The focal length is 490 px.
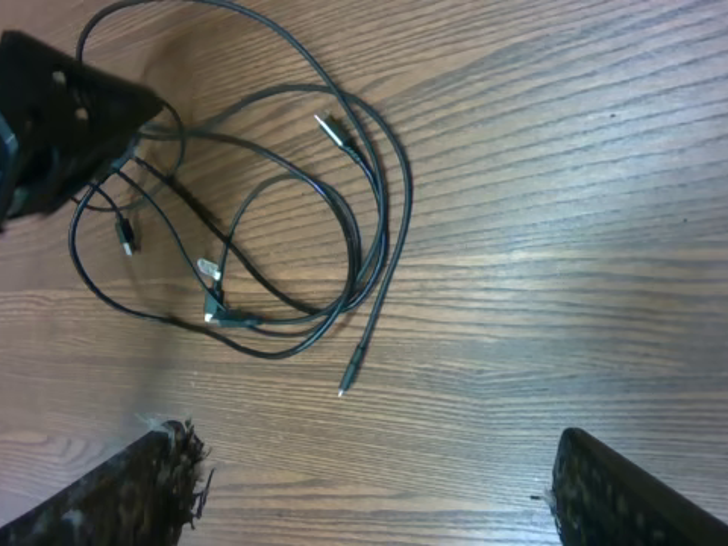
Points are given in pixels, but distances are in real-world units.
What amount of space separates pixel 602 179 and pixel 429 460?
21.0 centimetres

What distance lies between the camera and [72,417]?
0.530 metres

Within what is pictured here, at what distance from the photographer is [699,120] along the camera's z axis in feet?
0.783

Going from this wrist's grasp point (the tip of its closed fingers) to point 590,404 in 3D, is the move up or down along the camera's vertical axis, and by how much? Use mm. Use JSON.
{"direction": "down", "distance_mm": 42}

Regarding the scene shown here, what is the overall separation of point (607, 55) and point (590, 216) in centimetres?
8.5

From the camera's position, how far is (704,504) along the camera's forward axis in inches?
10.13

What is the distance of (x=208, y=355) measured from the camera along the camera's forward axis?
0.422 meters

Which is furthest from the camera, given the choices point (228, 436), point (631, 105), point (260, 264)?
point (228, 436)

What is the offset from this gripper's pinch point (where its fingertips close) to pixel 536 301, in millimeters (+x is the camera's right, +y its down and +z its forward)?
(99, -18, 193)

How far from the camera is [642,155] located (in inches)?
9.94

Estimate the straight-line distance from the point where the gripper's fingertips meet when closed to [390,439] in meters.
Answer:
0.265

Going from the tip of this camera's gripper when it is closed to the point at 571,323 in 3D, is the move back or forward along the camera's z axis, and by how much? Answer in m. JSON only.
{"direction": "forward", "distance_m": 0.185}

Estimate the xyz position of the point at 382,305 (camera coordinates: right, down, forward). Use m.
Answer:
(0.013, 0.022, 0.337)

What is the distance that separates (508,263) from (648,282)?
0.075m

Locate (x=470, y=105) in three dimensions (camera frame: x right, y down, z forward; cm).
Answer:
(6.4, -10.1, 29.3)

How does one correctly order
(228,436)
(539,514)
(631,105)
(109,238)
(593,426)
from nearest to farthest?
1. (631,105)
2. (593,426)
3. (539,514)
4. (228,436)
5. (109,238)

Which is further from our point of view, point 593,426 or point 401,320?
point 401,320

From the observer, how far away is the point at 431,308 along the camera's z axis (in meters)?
0.320

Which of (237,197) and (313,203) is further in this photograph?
(237,197)

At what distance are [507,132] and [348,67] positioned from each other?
11.8 centimetres

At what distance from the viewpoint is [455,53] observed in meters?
0.294

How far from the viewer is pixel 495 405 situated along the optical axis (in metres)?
0.307

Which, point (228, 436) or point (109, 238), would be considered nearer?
point (228, 436)

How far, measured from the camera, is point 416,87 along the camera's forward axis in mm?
307

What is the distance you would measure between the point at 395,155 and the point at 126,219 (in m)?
0.270

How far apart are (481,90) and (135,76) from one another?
30.5 centimetres

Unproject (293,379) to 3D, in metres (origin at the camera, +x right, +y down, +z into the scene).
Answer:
(-0.054, 0.082, 0.382)
